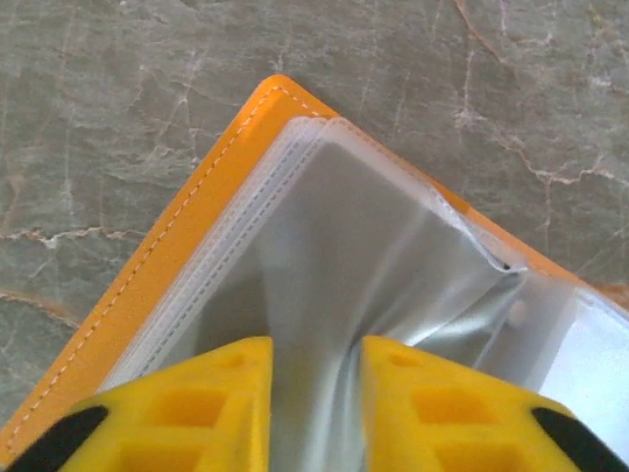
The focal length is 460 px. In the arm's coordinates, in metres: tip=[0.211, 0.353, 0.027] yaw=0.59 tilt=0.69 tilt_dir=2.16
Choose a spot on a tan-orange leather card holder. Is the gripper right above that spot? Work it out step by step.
Tan-orange leather card holder: at (174, 251)
Going straight down, the gripper lands at: (319, 356)
Offset right in the image: about -0.035 m
Offset up in the image: about 0.023 m
Image right, in the arm's axes = (cos(yaw), sin(yaw)) = (cos(0.59), sin(0.59)) = (0.831, 0.556)
Image up, in the arm's axes = (-sin(yaw), cos(yaw)) = (-0.556, 0.831)
Move = offset right * image right + offset up * image up = -0.035 * (0.831, 0.556) + 0.023 * (-0.556, 0.831) = (-0.042, 0.000) m
Target = tip + move = (0.211, 0.353) + (-0.042, 0.000) = (0.169, 0.353) m
Length of the move = sqrt((-0.042)^2 + 0.000^2) = 0.042 m
Lined up (within 0.02 m)? 0.042 >= 0.02, so no
